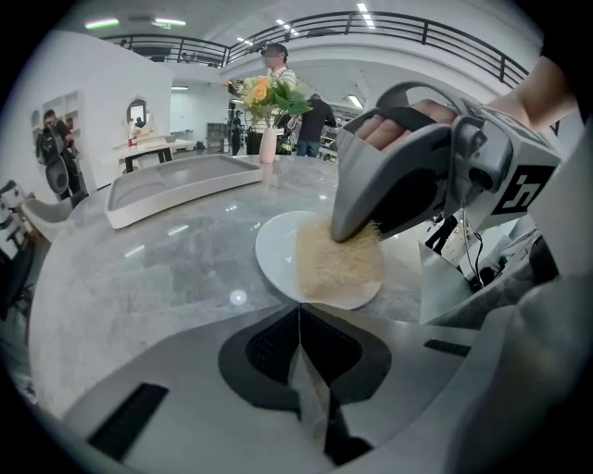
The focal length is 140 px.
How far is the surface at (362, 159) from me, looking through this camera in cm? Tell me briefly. From the lens, the surface at (362, 159) is about 10.0 centimeters away.
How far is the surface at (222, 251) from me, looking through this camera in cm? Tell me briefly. From the lens, the surface at (222, 251) is about 14.0 centimeters away.
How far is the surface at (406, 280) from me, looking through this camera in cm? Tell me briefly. From the lens, the surface at (406, 280) is about 16.1 centimeters away.
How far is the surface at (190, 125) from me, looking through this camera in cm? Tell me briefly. From the lens, the surface at (190, 125) is about 283.8 centimeters away.
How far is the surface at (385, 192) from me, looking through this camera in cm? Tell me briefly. From the lens, the surface at (385, 192) is about 9.9 centimeters away.
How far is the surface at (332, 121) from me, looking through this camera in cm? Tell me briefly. From the lens, the surface at (332, 121) is about 169.1 centimeters away.
